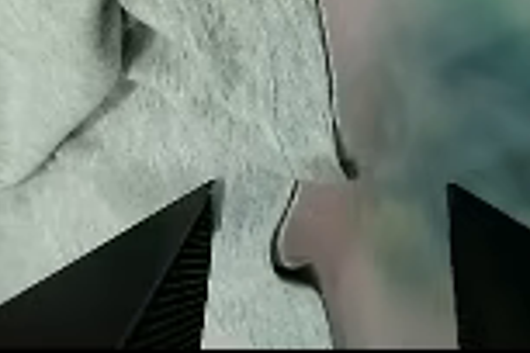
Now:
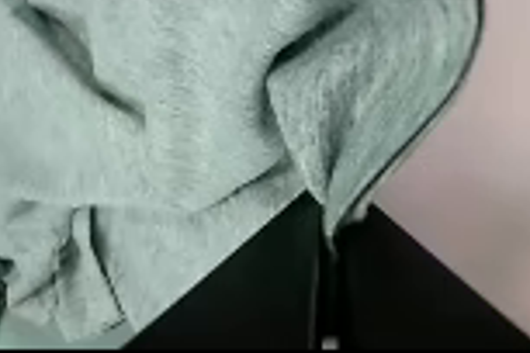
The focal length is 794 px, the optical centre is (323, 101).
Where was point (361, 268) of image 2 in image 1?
on the gripper
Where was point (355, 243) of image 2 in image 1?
on the gripper
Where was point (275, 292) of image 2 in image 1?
on the gripper
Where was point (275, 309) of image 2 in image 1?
on the gripper
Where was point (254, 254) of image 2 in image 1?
on the gripper
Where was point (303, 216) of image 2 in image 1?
on the gripper
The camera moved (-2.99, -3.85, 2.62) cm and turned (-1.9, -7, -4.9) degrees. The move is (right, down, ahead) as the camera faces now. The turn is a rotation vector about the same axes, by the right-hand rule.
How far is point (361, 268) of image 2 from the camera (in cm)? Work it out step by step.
Match in image 1: it moves with the camera, so can't triangulate
Estimated depth ≈ 12.6 cm
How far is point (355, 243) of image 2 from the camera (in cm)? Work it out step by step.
Match in image 1: it moves with the camera, so can't triangulate
Estimated depth ≈ 13.6 cm
